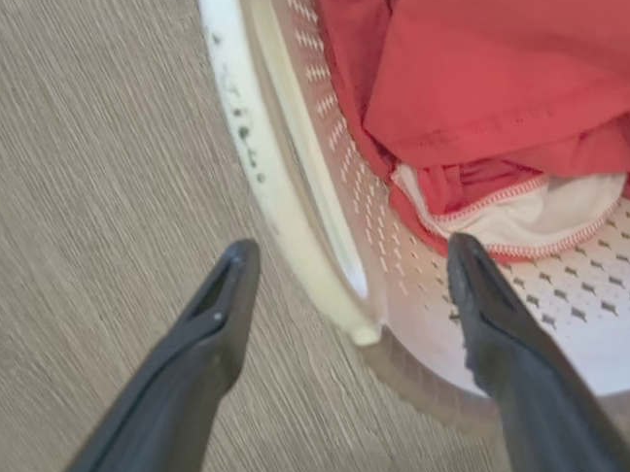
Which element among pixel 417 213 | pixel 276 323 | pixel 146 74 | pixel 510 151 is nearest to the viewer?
pixel 510 151

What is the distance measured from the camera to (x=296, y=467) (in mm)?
348

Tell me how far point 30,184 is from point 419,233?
0.738ft

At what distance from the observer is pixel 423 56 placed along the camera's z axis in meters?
0.18

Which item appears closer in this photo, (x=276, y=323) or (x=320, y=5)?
(x=320, y=5)

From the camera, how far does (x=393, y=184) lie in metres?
0.22

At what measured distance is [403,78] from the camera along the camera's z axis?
0.19 metres

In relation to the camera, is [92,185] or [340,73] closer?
[340,73]

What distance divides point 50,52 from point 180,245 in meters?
0.13

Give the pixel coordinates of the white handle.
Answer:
[254, 126]

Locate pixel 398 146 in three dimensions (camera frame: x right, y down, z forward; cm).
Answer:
(3.6, -4.0, 20.4)

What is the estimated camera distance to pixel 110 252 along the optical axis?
0.982 ft

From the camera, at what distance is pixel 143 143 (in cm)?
27.8

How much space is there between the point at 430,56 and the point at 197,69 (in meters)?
0.14

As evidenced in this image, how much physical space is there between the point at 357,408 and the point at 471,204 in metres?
0.18

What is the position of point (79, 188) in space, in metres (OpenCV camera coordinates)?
(-0.135, -0.028, 0.287)

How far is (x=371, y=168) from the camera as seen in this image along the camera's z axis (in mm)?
216

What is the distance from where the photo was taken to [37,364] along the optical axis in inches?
13.01
